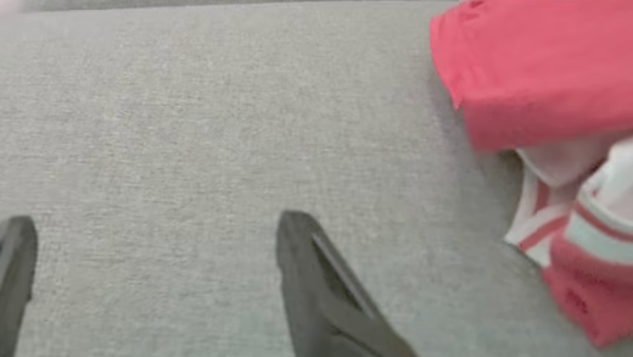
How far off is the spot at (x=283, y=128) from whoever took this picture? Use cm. The camera is 25.8 centimeters from the spot at (x=283, y=128).
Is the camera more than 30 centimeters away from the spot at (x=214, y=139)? No
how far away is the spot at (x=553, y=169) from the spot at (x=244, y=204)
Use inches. Roughly 3.8 inches.
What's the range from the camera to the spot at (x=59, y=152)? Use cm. Depth: 23.3 centimeters.
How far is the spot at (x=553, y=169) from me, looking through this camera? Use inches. I'd say 8.1 inches.
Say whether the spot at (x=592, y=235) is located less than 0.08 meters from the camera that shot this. No
